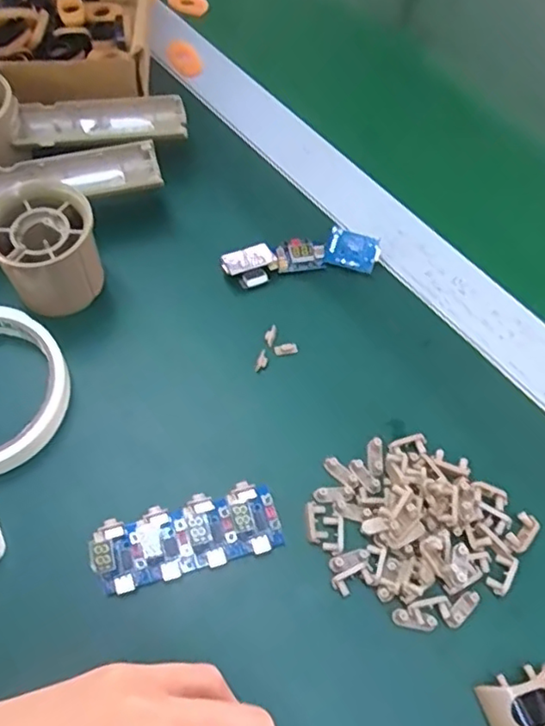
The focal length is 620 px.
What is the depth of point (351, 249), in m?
0.358
